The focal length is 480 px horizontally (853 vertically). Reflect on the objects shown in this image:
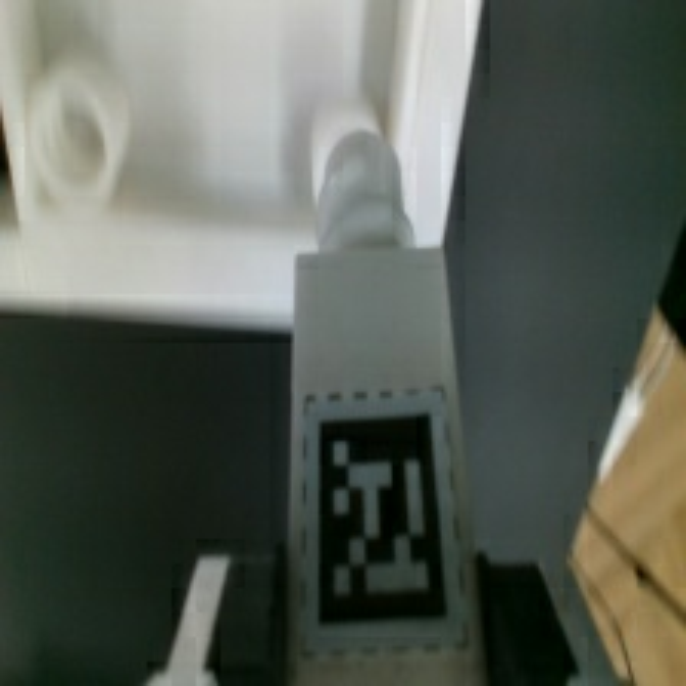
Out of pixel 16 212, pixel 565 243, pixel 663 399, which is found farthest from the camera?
pixel 663 399

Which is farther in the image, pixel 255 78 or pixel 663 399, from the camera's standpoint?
pixel 663 399

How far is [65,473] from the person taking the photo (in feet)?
0.946

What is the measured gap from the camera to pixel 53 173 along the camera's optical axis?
208mm

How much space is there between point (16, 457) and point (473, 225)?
0.270 metres

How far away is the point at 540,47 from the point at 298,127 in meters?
0.117

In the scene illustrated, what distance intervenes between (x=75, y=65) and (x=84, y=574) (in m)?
0.197

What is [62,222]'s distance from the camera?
0.214 m

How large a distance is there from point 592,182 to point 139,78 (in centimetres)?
22.7

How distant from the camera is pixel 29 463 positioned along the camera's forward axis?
28.4 centimetres

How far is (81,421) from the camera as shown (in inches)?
10.89

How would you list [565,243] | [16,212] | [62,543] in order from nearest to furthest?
[16,212] → [565,243] → [62,543]

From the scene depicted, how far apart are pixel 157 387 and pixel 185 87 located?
0.103 m

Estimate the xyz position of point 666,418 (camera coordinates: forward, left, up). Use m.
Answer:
(1.286, -0.843, -0.120)

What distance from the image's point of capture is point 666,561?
1.471 m

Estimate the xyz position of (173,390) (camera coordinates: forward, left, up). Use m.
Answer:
(0.276, 0.100, -0.017)

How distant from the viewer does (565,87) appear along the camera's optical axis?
239mm

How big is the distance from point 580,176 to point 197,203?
196 millimetres

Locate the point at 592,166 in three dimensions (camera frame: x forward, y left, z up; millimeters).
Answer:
(255, -129, 50)

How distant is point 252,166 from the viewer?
0.234m

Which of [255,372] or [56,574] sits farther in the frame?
[56,574]

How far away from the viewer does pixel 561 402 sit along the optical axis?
0.309 m

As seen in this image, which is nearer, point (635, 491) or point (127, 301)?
point (127, 301)
